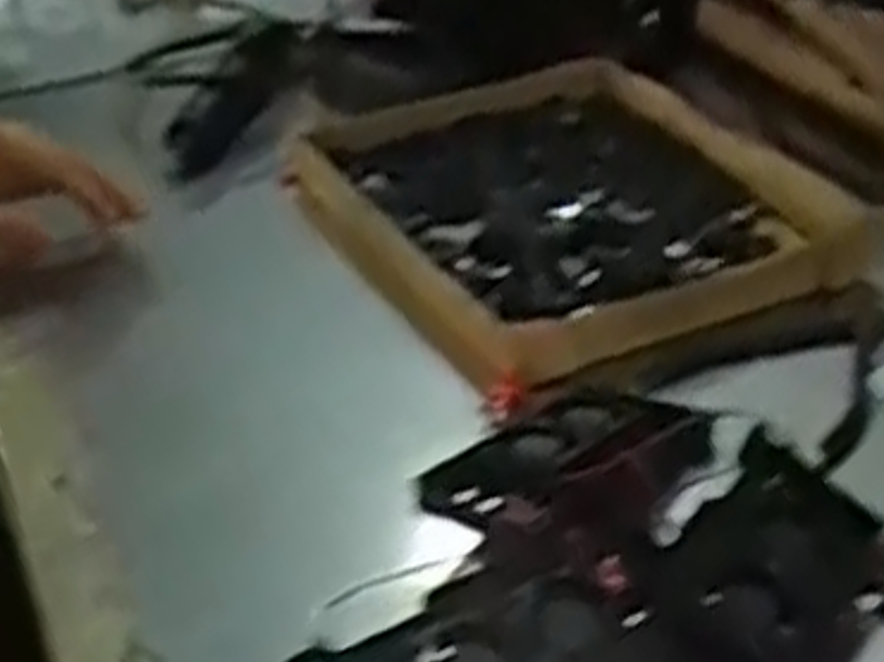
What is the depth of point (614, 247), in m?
0.879
